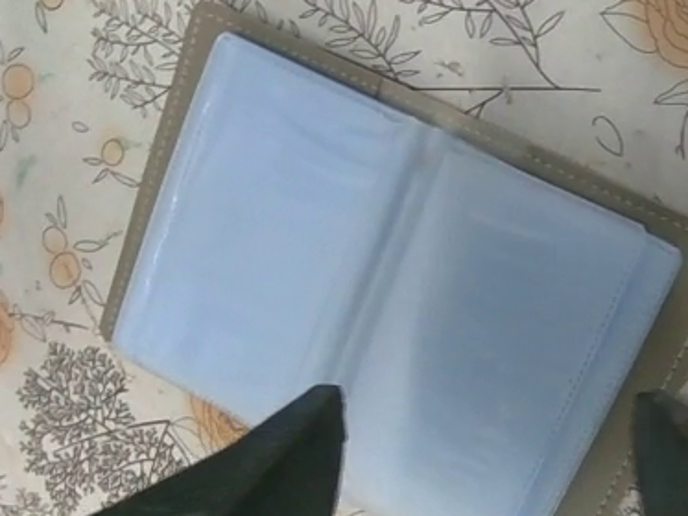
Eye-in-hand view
So how far is the surface at 10,439 from the surface at 447,456? Use a full sentence.
Answer:
Measured in 3D, the distance from the surface at 10,439 to the surface at 447,456 is 7 in.
Which one's further back, the surface at 10,439 or the surface at 504,41? Use a full sentence.
Answer:
Looking at the surface at 10,439 and the surface at 504,41, the one further back is the surface at 10,439.
From the surface at 257,282, how far is the surface at 659,367? Use a full sentence.
Answer:
In the real scene, the surface at 257,282 and the surface at 659,367 are separated by 4 in, point to point.
Please estimate how far the surface at 504,41 lies from the surface at 209,279. Use a full sentence.
Answer:
As the crow flies, the surface at 504,41 to the surface at 209,279 is 4 in.
